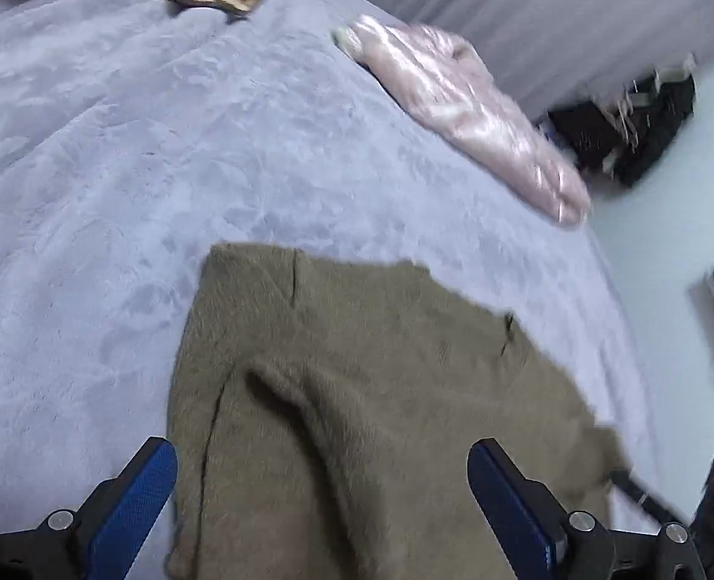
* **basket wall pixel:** no basket wall in this image
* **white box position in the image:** not in view
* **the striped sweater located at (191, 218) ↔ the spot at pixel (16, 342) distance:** not in frame
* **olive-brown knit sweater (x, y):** (380, 407)
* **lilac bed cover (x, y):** (12, 223)
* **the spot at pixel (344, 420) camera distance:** 16.8 centimeters
